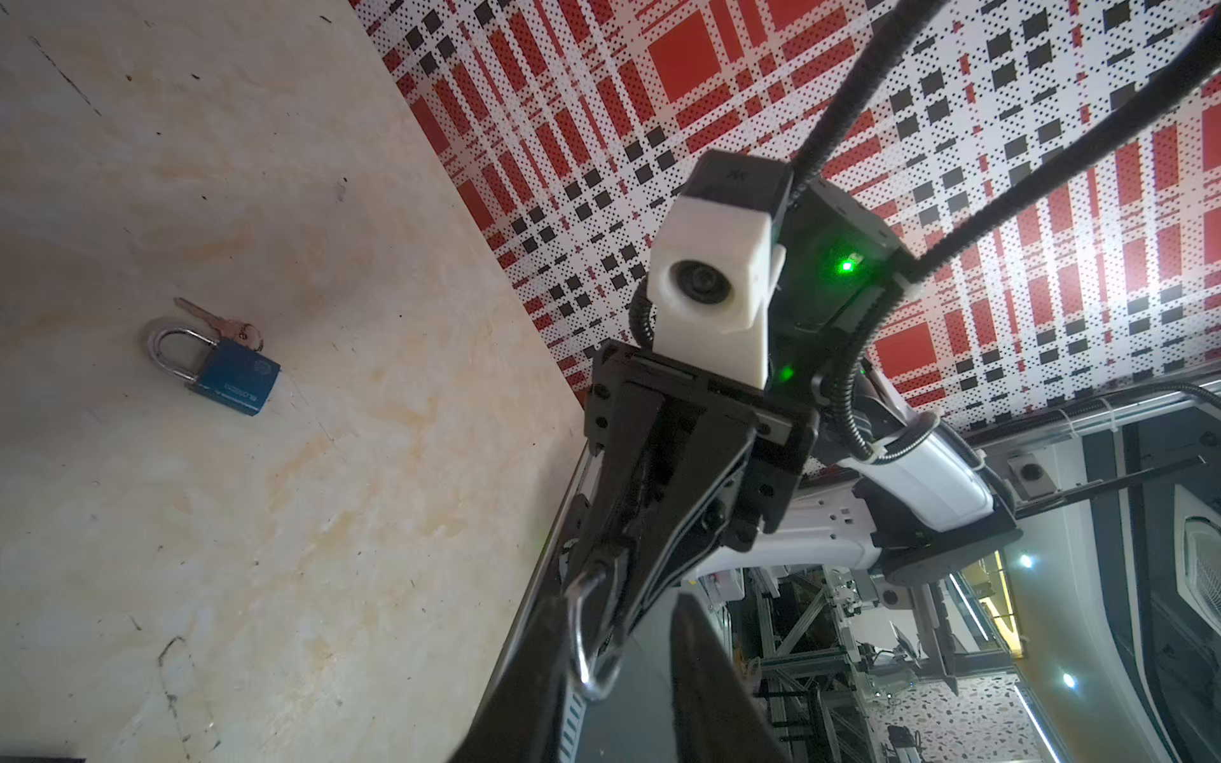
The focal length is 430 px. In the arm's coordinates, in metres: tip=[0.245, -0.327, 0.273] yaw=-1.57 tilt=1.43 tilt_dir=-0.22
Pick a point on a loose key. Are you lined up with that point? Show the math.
Loose key: at (219, 322)
Spot straight below the gripper: below the image
Error right in the image ≈ -0.086 m
Error up in the image ≈ 0.199 m
Image right, in the arm's axes = (cos(yaw), sin(yaw)) = (cos(-1.57), sin(-1.57)) = (0.001, -1.000)
Image up, in the arm's axes = (-sin(yaw), cos(yaw)) = (1.000, 0.001)
Move = error right × image right + error up × image up = -0.086 × (0.001, -1.000) + 0.199 × (1.000, 0.001) = (0.199, 0.086) m
Target = tip + move = (0.245, -0.327) + (0.199, 0.086) = (0.444, -0.241) m
Length of the move = √(0.199² + 0.086²) = 0.217 m
Lined up (within 0.02 m)? 0.217 ≥ 0.02, so no
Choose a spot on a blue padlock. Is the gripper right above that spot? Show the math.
Blue padlock: at (229, 379)
Spot straight below the gripper: below the image
Error right in the image ≈ -0.062 m
Error up in the image ≈ 0.162 m
Image right, in the arm's axes = (cos(yaw), sin(yaw)) = (cos(-1.57), sin(-1.57)) = (0.001, -1.000)
Image up, in the arm's axes = (-sin(yaw), cos(yaw)) = (1.000, 0.001)
Move = error right × image right + error up × image up = -0.062 × (0.001, -1.000) + 0.162 × (1.000, 0.001) = (0.162, 0.062) m
Target = tip + move = (0.245, -0.327) + (0.162, 0.062) = (0.407, -0.265) m
Length of the move = √(0.162² + 0.062²) = 0.173 m
Lined up (within 0.02 m)? 0.173 ≥ 0.02, so no
